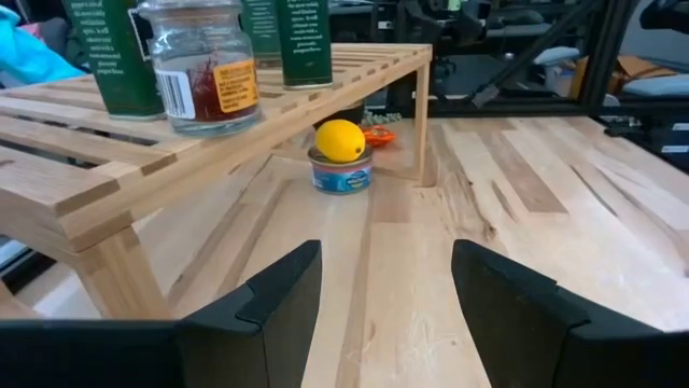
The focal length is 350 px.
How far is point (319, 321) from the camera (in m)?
0.277
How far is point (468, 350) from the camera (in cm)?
24.7
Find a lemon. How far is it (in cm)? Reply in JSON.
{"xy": [340, 140], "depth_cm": 41.5}
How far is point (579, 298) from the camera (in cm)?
6.8
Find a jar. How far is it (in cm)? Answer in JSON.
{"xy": [205, 66], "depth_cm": 13.9}
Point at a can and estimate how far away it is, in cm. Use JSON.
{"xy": [340, 178], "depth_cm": 43.3}
